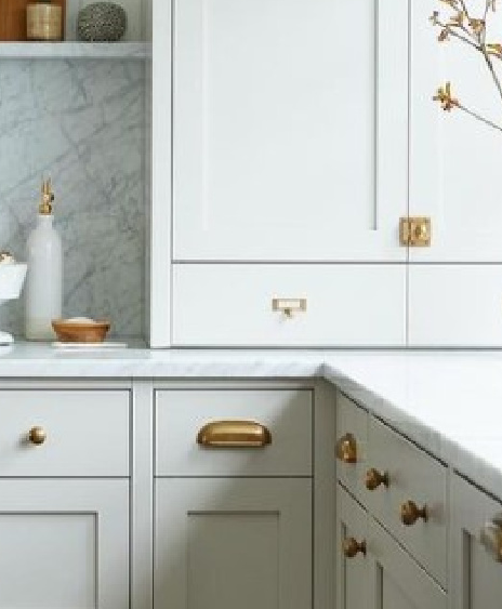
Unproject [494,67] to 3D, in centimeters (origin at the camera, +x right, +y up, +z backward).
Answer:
(47, 46, -314)

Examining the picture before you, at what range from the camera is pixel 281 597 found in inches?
117

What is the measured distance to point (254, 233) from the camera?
3.13 meters

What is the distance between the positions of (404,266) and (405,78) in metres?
0.36

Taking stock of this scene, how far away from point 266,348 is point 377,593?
722 mm

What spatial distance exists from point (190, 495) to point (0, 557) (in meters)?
0.36

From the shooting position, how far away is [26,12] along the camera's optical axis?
3369 millimetres

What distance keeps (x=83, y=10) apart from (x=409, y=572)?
1570mm

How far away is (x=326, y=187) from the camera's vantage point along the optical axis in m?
3.13

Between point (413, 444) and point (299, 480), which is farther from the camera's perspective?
point (299, 480)

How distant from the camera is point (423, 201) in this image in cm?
315

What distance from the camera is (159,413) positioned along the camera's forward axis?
9.60ft

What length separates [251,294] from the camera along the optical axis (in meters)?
3.14

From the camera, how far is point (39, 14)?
333 centimetres

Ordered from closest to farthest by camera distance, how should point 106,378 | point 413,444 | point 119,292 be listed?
point 413,444, point 106,378, point 119,292

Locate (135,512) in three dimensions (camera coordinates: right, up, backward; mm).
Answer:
(-206, -369, -2933)

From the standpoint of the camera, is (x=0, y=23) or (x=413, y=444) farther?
(x=0, y=23)

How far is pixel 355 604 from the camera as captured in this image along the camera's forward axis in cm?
273

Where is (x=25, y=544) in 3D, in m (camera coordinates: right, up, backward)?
(-0.40, -0.43, -2.92)

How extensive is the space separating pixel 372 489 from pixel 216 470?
513 millimetres

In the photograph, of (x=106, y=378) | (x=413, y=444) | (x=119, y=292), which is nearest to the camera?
(x=413, y=444)

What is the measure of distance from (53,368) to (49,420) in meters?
0.10

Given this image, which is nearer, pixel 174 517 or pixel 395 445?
pixel 395 445
